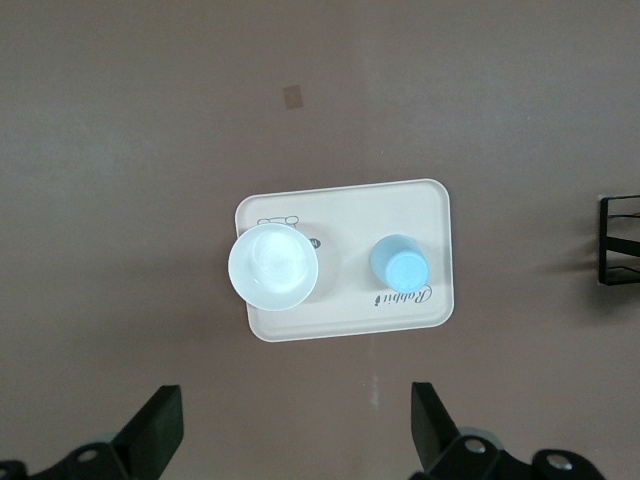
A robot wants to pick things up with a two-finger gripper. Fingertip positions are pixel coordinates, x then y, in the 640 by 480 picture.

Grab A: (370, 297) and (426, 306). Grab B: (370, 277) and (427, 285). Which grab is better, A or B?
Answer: B

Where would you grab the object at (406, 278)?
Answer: [[378, 286], [423, 245]]

